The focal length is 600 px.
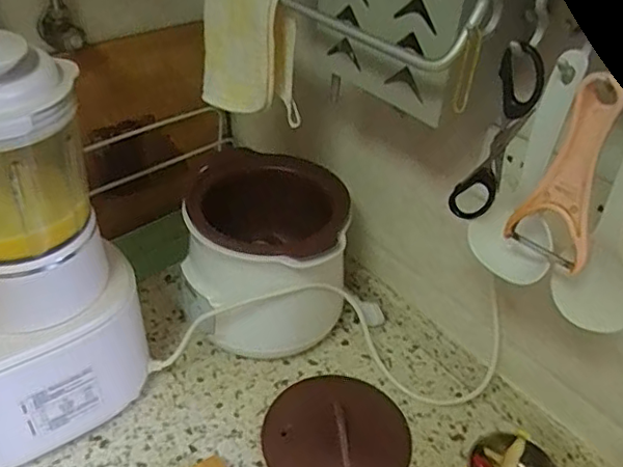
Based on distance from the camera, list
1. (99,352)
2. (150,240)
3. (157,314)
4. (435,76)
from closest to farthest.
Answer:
1. (435,76)
2. (99,352)
3. (157,314)
4. (150,240)

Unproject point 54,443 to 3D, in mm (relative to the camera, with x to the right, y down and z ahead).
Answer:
(-274, 224, 644)

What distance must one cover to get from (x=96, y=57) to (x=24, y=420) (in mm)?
463

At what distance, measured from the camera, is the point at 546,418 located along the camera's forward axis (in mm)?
690

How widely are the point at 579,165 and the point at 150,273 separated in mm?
661

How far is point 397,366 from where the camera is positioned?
792mm

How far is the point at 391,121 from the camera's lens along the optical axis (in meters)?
0.75

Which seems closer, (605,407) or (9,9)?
(605,407)

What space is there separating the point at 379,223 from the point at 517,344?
0.24 m

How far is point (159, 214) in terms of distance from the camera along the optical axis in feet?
3.12

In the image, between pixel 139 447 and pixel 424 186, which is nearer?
pixel 139 447

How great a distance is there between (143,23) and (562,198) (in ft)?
2.31

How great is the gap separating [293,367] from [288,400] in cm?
5.8

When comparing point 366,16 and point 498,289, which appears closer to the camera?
point 366,16

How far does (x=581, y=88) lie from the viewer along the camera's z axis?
1.291 ft

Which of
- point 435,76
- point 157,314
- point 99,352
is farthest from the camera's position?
point 157,314

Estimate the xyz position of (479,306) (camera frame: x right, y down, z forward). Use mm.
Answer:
(201, 88, 725)

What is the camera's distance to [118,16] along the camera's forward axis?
2.895 feet

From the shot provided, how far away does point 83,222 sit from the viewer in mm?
580

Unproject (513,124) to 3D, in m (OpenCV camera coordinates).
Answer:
(0.151, -0.082, 0.450)

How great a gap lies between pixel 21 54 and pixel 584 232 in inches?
18.07

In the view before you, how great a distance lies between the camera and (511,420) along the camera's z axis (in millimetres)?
727

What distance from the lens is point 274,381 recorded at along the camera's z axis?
762 mm
